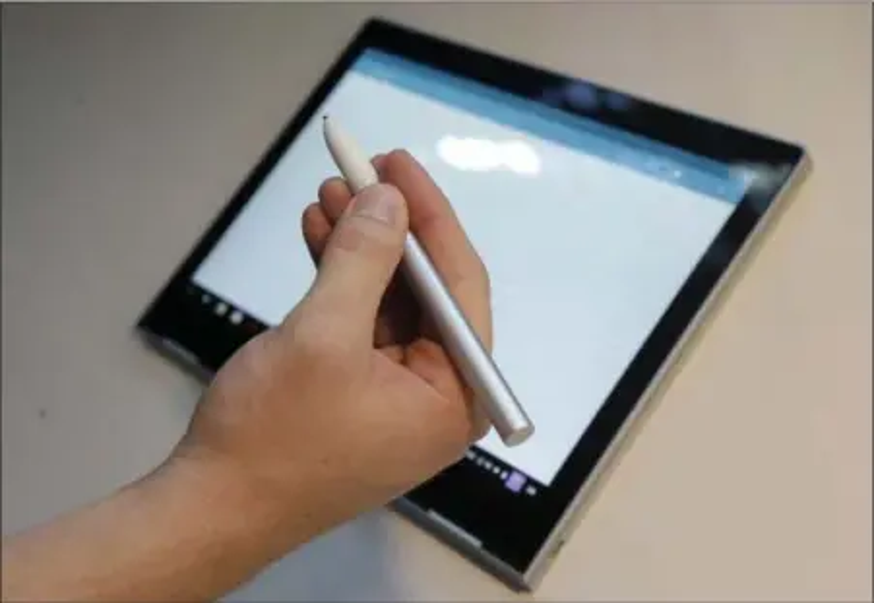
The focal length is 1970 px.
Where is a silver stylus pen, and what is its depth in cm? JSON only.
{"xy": [440, 307], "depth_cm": 82.9}
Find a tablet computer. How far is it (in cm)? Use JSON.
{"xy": [541, 235], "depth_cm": 101.1}
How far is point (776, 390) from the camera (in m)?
0.958
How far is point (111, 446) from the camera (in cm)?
107.6
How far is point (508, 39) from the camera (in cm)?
113.5
